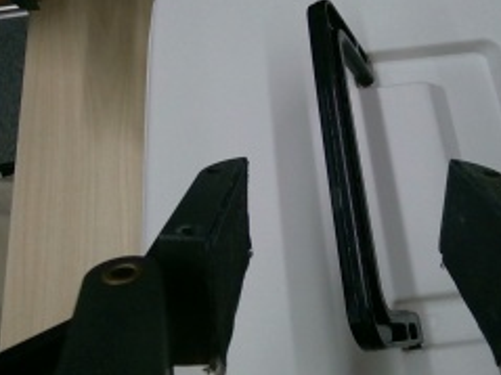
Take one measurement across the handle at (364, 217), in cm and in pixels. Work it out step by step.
Real size ≈ 11.0 cm
Endpoints: (322, 0), (389, 346)
Size in pixels = √((389 − 322)² + (346 − 0)²) = 352 px
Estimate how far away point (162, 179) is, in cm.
16.6
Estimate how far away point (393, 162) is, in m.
0.166
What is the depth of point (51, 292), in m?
0.299
